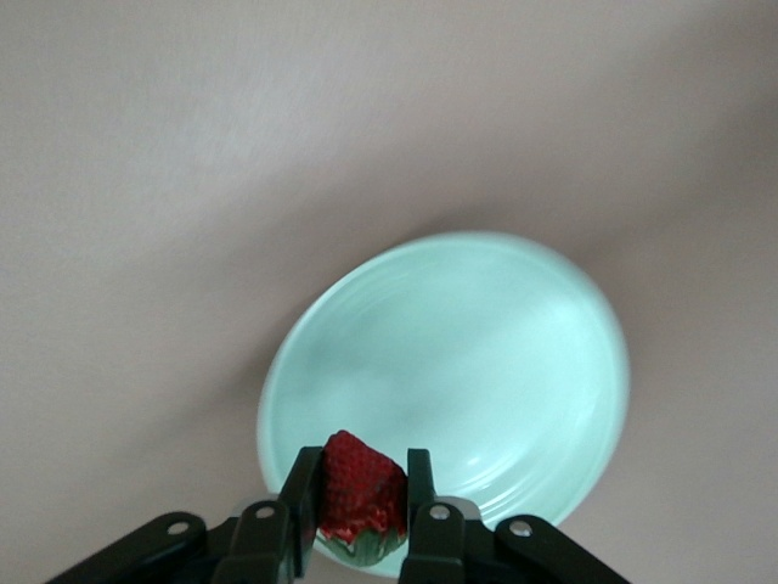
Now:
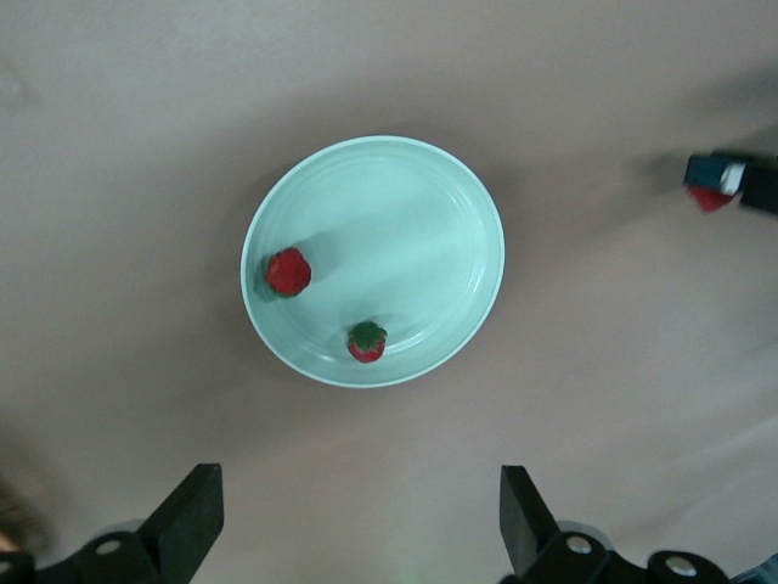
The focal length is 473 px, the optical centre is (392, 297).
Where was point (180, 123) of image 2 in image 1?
[157, 284]
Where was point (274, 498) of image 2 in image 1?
out of view
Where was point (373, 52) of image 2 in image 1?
[387, 138]
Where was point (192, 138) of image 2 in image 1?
[175, 298]
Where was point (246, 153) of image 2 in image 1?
[247, 302]
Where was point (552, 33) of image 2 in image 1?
[619, 55]
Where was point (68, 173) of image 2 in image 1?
[30, 376]
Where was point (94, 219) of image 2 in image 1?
[71, 425]
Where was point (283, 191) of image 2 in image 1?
[302, 342]
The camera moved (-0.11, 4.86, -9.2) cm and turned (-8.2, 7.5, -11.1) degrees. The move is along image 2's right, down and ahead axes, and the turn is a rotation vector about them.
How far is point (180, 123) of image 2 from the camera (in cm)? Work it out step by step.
Same point in image 1: (157, 284)
Lens distortion: small
Without the rotation = (157, 284) rotated by (8.2, -7.5, 11.1) degrees = (82, 156)
Parallax in x = 82 − 180 = -98 px
Pixels from centre = 82 − 392 = -310 px
Depth = (focal length × move right − pixels from centre × move ahead) ÷ parallax = (473 × (-0.11) − (-310) × (-9.2)) ÷ (-98) = (-52.03 − 2852) ÷ (-98) = -2904.03 ÷ (-98) = 29.6 cm
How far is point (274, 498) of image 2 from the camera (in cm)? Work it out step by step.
Same point in image 1: out of view, so can't triangulate
Depth by eye ≈ 44.5 cm
